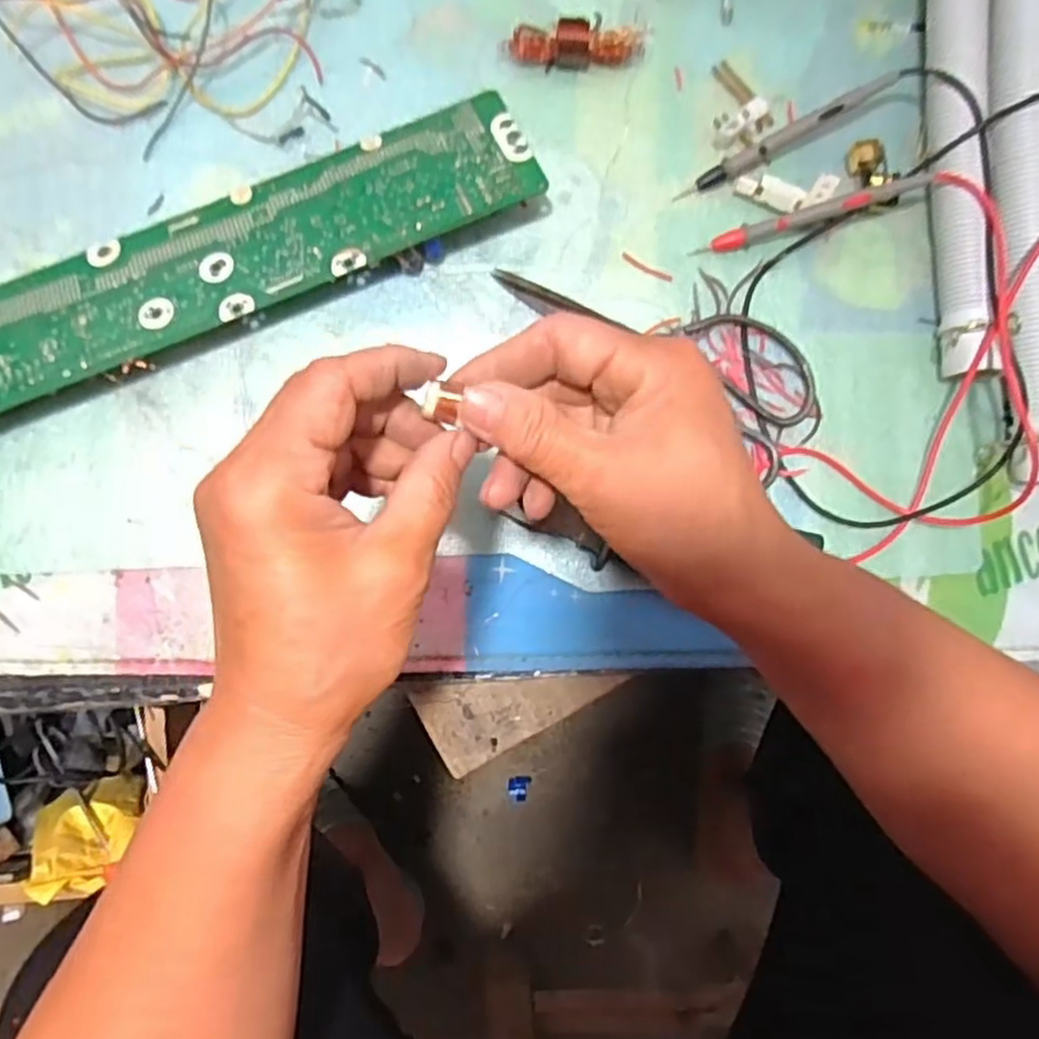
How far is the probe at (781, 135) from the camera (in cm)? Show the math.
Edges: (679, 198), (907, 70)
Physical size ≈ 15.6 cm
Size in pixels = sqrt((907 - 679)^2 + (198 - 70)^2) = 261 px
Focal length ≈ 740 px
Distance = focal length * physical size / size in pixels = 740 * 15.6 / 261 = 44.2 cm
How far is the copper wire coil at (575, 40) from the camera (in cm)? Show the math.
Edges: (506, 45), (643, 41)
Physical size ≈ 8.3 cm
Size in pixels = sqrt((643 - 506)^2 + (45 - 41)^2) = 137 px
Distance = focal length * physical size / size in pixels = 740 * 8.3 / 137 = 44.8 cm
